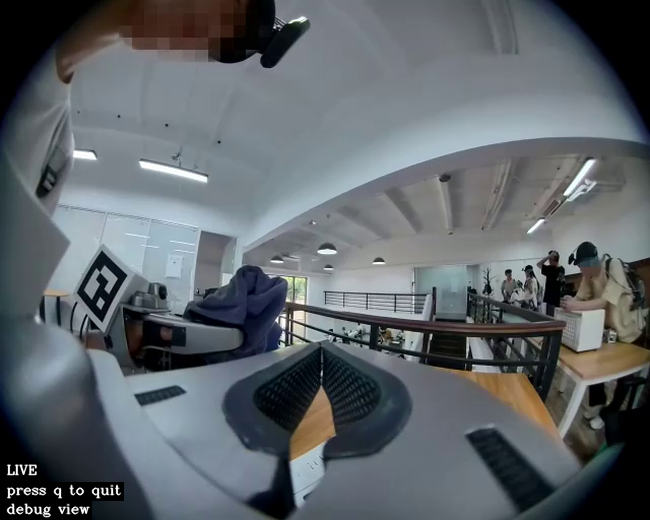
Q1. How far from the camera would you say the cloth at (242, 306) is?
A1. 0.14 m.

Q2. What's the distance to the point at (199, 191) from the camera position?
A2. 2.55 m.

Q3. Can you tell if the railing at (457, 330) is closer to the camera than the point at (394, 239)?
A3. Yes.

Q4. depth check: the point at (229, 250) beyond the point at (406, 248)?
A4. No.

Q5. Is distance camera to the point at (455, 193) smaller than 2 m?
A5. No.

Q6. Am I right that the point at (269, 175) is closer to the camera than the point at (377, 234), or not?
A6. Yes.

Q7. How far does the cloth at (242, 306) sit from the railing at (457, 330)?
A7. 1.08 m.

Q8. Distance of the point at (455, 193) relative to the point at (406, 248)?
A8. 2.83 m.

